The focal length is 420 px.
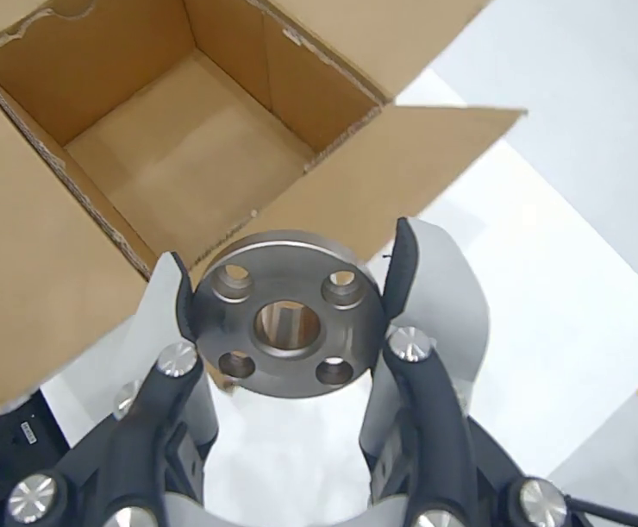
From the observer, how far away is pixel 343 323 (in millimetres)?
110

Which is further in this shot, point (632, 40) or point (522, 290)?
point (632, 40)

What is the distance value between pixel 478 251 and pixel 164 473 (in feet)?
1.460

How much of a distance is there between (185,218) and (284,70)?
19.2 cm

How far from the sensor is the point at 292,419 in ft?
1.354

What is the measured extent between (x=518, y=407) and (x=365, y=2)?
0.403m

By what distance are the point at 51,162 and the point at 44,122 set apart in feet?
0.580

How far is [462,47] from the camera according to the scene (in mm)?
1299

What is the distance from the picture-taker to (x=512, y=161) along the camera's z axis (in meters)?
0.492

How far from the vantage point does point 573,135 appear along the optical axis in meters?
1.214

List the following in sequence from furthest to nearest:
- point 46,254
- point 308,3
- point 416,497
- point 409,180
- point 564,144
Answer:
point 564,144 > point 308,3 > point 46,254 > point 409,180 > point 416,497

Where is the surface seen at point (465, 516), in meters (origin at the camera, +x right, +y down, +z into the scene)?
(0.023, 0.040, 0.064)

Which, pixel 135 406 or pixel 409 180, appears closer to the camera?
pixel 135 406

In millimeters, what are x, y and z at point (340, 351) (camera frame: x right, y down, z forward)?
(5, 24, 113)

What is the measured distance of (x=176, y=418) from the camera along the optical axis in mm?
78

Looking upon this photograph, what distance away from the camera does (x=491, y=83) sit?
1260 mm

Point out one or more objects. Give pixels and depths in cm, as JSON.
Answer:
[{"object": "round metal flange", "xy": [290, 325], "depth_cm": 11.6}]

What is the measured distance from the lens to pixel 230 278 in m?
0.113
